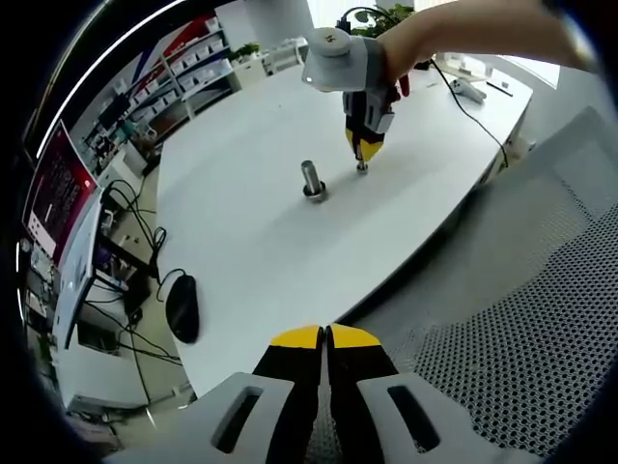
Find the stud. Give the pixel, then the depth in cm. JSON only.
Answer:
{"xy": [311, 178], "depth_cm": 27.8}

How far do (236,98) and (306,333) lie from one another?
1.103m

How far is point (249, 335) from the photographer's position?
0.750 ft

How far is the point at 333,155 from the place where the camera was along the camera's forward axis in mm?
365

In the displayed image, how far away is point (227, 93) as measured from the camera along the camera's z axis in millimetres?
3934

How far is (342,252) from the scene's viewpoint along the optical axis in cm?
26.1

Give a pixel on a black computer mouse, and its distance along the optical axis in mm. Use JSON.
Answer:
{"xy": [182, 307], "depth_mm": 239}

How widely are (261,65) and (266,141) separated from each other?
9.233 feet

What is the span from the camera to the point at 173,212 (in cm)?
40.6

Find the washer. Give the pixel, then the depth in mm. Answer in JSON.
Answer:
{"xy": [362, 165], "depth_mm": 316}

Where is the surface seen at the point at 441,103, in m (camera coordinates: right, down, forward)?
(0.353, -0.380, 0.422)

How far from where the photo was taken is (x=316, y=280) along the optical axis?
25.0 centimetres

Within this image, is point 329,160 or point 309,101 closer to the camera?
point 329,160

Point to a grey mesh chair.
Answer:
(521, 319)

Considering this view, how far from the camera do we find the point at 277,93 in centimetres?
66.0

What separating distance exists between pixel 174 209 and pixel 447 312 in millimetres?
576

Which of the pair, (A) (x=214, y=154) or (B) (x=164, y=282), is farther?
(A) (x=214, y=154)

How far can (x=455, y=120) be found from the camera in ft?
1.215

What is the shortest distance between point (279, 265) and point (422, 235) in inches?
7.70

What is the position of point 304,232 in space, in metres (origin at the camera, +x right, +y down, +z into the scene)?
(-0.021, -0.004, 0.289)

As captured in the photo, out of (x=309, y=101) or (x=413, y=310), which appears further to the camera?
(x=309, y=101)
